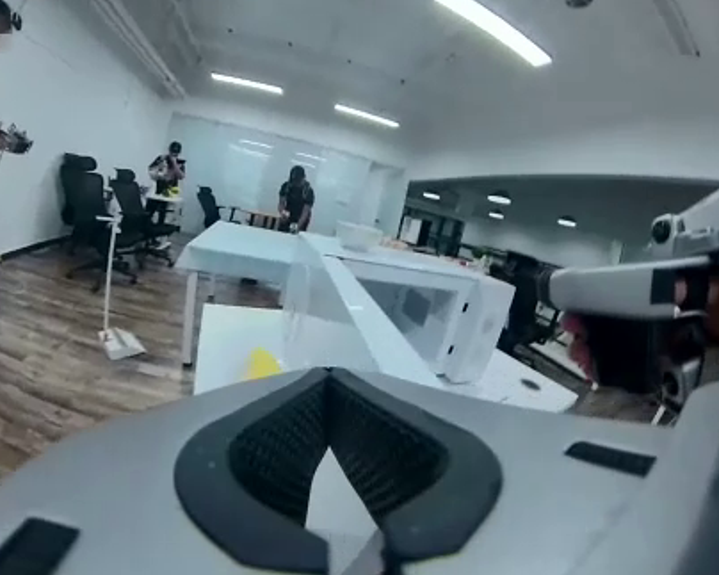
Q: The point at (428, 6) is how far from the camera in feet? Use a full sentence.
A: From where the picture was taken, the point at (428, 6) is about 6.9 feet away.
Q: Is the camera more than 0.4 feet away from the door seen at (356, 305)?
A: Yes.
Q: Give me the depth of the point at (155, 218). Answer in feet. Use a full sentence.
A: The point at (155, 218) lies at roughly 10.1 feet from the camera.
